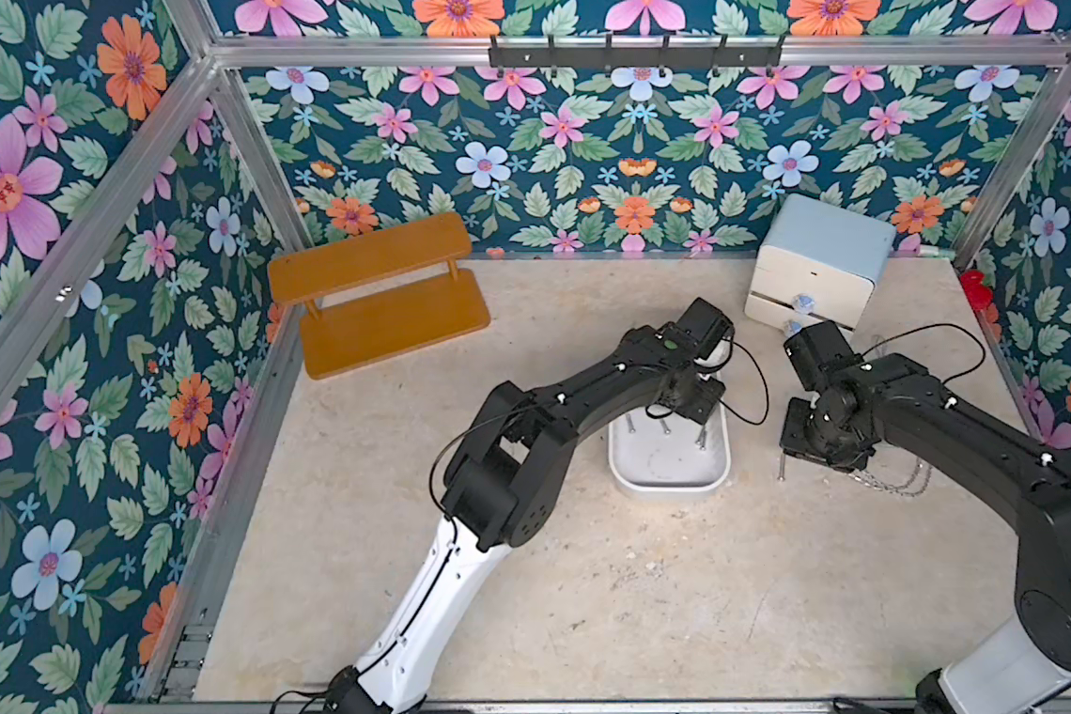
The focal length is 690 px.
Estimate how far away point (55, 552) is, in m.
0.726
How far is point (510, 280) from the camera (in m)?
1.193
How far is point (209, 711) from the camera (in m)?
0.786
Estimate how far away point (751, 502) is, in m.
0.937
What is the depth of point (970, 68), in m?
0.988
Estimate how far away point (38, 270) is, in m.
0.679
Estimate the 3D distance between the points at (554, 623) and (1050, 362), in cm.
82.4
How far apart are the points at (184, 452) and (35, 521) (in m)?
0.242
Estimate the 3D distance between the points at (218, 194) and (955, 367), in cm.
116.3
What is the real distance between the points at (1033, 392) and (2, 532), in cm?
132.5
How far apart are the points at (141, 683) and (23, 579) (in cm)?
24.3
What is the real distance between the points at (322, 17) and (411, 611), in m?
0.760
